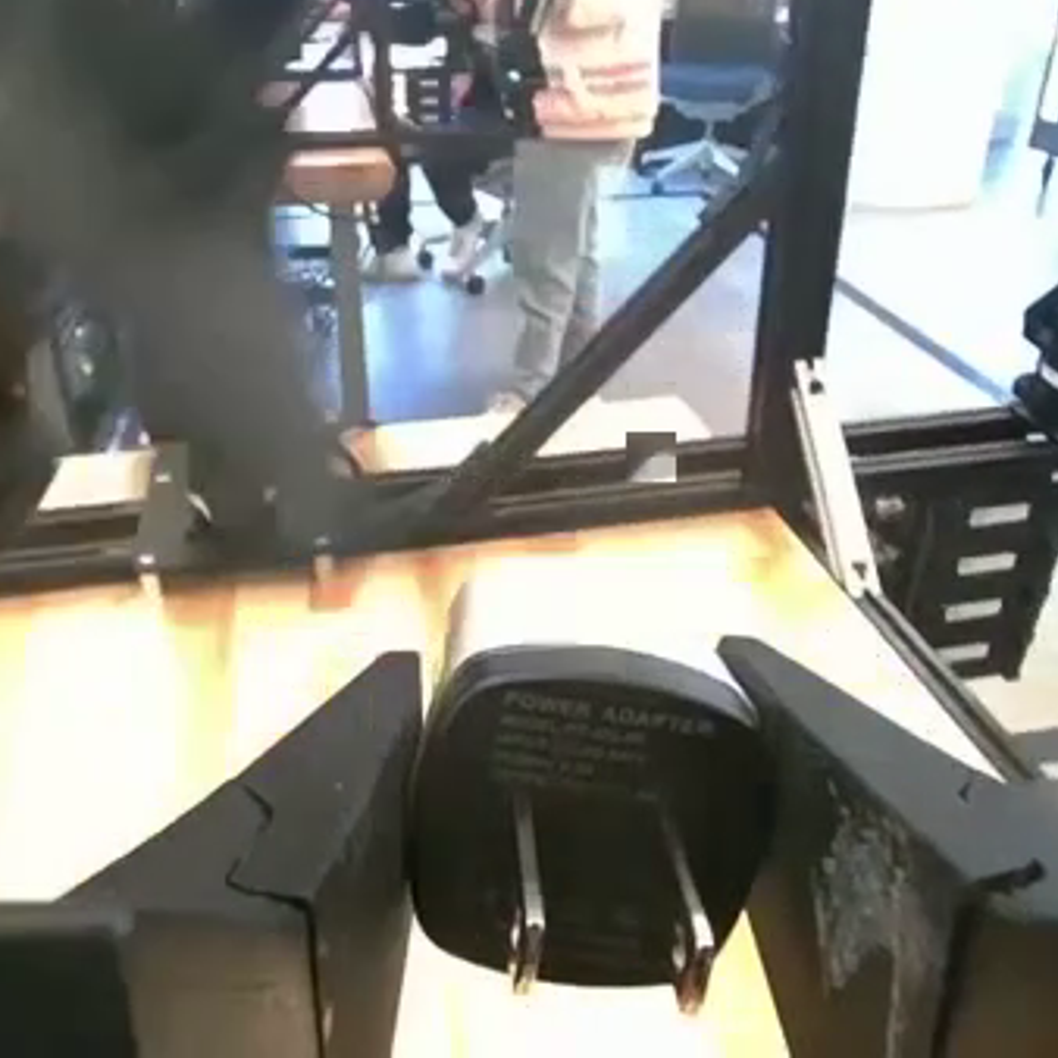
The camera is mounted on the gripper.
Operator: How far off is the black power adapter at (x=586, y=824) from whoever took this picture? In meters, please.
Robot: 0.085 m.
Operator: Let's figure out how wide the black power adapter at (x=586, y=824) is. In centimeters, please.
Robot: 3.0 cm.
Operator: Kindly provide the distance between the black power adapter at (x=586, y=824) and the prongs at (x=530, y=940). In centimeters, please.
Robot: 1.1 cm.
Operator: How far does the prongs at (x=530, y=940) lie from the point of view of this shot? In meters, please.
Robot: 0.079 m.
